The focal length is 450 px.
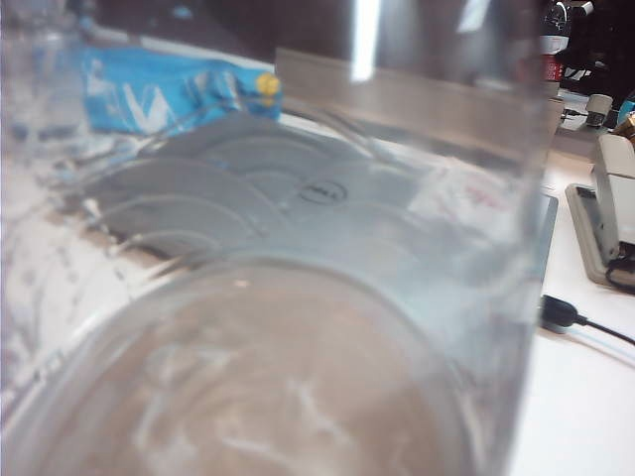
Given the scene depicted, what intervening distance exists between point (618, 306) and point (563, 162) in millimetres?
256

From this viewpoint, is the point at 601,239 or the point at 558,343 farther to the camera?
the point at 601,239

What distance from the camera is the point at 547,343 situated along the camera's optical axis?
0.260 meters

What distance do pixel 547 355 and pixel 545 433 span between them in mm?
54

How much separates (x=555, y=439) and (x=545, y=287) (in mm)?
123

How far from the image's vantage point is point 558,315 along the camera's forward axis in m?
0.262

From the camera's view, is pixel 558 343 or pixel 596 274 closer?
pixel 558 343

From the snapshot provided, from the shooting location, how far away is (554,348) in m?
0.257

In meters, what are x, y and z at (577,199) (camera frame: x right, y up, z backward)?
(0.228, 0.033, -0.407)

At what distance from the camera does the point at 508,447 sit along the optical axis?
7.99 inches

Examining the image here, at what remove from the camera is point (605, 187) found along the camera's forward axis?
1.170 ft

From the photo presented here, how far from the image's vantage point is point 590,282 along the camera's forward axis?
316mm

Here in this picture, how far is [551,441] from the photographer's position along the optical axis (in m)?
0.206

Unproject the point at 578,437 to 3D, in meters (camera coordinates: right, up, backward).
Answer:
(0.118, -0.093, -0.209)

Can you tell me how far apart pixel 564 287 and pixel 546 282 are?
0.038 feet

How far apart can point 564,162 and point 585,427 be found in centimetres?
36.7

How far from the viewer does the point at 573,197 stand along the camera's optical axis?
1.366 feet

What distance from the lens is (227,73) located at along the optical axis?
1.644ft

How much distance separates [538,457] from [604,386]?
0.068 metres

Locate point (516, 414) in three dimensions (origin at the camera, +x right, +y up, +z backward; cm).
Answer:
(9.3, -8.5, -21.8)
